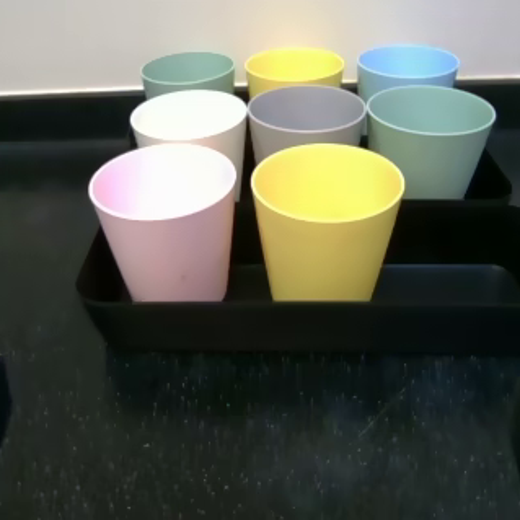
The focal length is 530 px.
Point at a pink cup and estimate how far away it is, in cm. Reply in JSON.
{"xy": [162, 191], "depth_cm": 28.7}
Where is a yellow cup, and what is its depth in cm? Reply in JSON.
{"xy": [328, 186], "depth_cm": 28.7}
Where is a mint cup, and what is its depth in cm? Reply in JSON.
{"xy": [426, 145], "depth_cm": 29.3}
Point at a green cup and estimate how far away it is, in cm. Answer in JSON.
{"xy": [201, 66], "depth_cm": 42.3}
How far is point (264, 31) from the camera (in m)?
0.443
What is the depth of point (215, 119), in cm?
35.0
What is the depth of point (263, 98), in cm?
35.3
